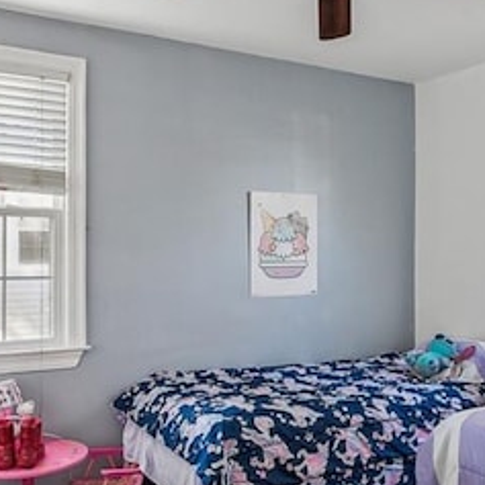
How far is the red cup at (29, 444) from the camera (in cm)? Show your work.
Edges: (29, 413), (30, 468)
True size: about 23.4 cm
Size in the image = sqrt((30 - 29)^2 + (468 - 413)^2) = 55 px
Focal length: about 670 px
Distance from the camera = focal length * true size / size in the image = 670 * 23.4 / 55 = 285.1 cm
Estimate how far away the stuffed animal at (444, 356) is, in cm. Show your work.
Edges: (420, 379), (472, 344)
True size: about 34.8 cm
Size in the image = sqrt((472 - 420)^2 + (379 - 344)^2) = 63 px
Distance from the camera = focal length * true size / size in the image = 670 * 34.8 / 63 = 370.1 cm
